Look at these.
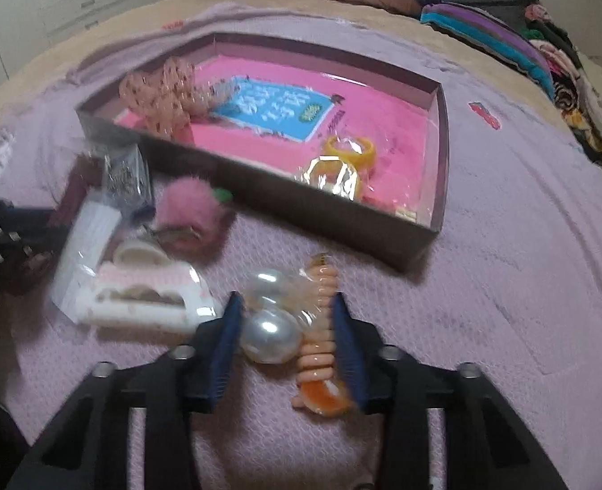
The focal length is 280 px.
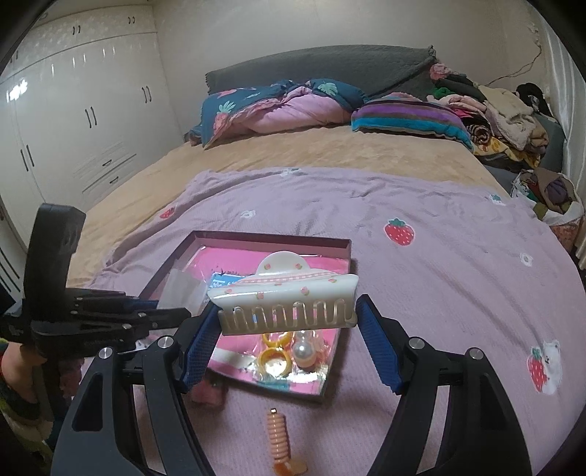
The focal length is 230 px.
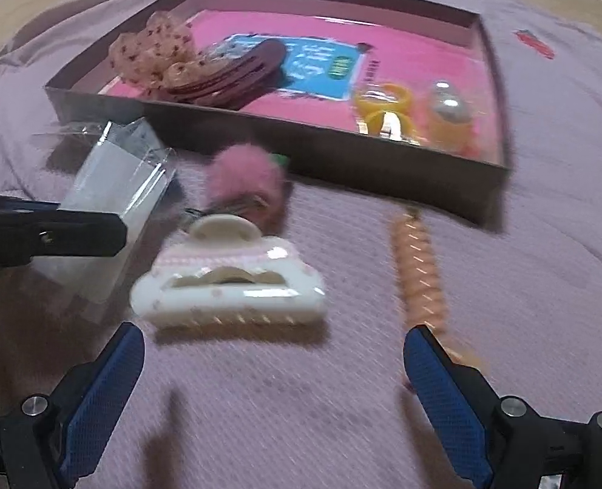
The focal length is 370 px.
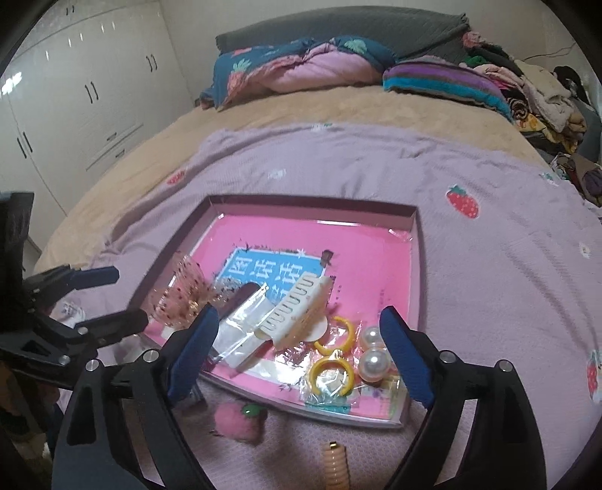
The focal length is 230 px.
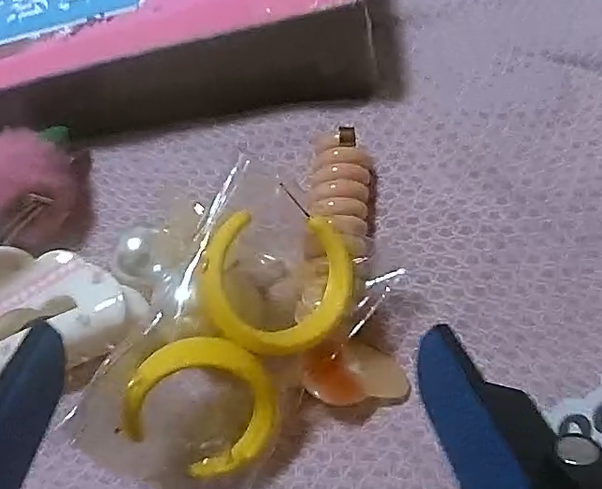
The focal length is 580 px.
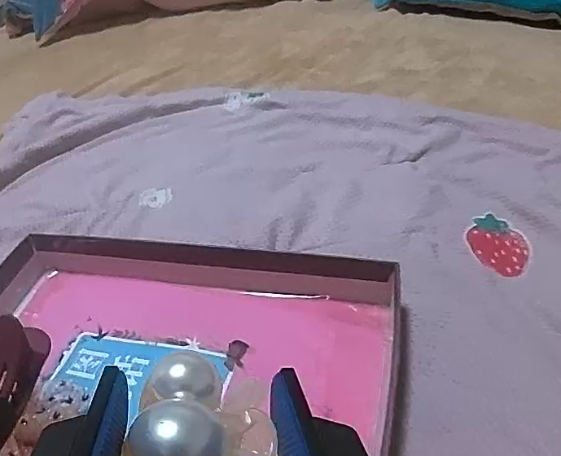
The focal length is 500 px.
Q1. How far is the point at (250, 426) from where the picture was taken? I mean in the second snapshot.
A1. approximately 17.4 cm

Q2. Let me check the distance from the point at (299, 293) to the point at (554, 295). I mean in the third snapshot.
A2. approximately 12.8 cm

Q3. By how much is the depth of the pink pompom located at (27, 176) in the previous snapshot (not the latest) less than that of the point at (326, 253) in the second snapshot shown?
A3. 18.6 cm

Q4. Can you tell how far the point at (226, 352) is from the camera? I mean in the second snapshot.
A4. approximately 25.2 cm

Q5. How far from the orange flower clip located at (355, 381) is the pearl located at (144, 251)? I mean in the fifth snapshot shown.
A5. approximately 6.7 cm

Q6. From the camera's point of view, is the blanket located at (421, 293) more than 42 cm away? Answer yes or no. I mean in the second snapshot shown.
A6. no

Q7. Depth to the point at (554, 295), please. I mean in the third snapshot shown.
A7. approximately 15.3 cm

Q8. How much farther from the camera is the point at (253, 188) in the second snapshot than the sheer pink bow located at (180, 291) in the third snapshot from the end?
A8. 35.5 cm

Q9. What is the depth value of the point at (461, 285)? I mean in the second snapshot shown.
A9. approximately 25.2 cm

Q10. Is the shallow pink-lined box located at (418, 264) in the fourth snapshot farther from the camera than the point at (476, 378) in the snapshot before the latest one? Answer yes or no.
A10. yes

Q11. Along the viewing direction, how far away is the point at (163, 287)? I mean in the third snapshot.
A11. approximately 13.8 cm

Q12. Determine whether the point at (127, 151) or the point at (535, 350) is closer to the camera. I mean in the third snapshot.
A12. the point at (535, 350)

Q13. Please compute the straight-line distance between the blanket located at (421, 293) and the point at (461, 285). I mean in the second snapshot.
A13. approximately 7.0 cm

